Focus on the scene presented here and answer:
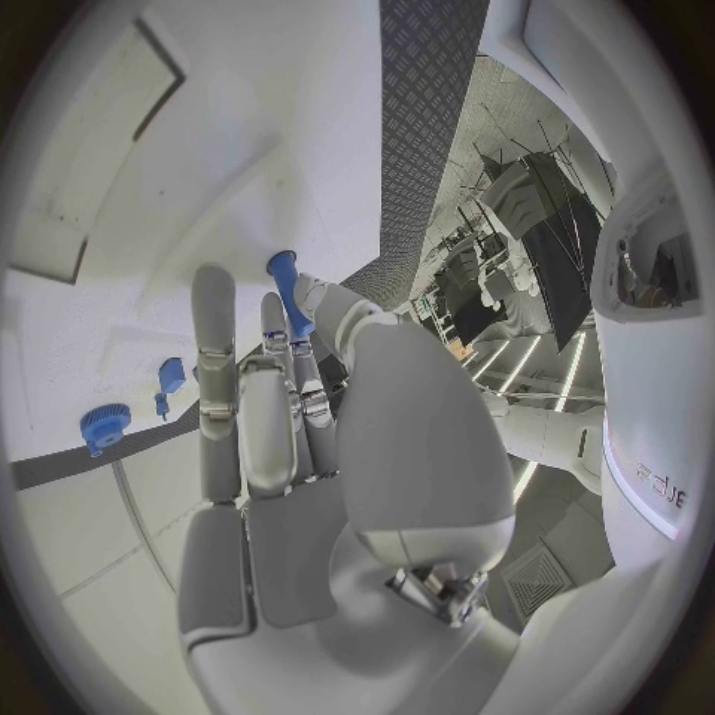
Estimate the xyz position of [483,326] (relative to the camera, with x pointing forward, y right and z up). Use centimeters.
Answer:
(215.1, 164.1, 29.4)

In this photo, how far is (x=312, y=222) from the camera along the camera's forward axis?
0.359 feet

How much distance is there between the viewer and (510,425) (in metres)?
0.322

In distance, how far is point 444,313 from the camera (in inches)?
106.58

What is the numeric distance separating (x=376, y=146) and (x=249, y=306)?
0.124 meters

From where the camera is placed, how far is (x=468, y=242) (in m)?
1.454

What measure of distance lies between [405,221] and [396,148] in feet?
0.292

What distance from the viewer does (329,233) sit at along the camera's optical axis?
12.8cm

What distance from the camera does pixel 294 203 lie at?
0.295 feet

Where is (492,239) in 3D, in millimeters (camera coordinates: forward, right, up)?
(1720, 1545, 1029)

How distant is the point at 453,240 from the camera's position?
173.6cm

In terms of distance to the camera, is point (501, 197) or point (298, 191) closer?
point (298, 191)

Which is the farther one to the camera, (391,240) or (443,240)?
(443,240)

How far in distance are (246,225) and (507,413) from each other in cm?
47.2

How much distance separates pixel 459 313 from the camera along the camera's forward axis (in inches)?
88.35

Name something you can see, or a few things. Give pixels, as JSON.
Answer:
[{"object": "blue peg", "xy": [289, 294]}]

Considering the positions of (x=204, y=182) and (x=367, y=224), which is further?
(x=367, y=224)

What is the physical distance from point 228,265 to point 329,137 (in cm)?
7.7
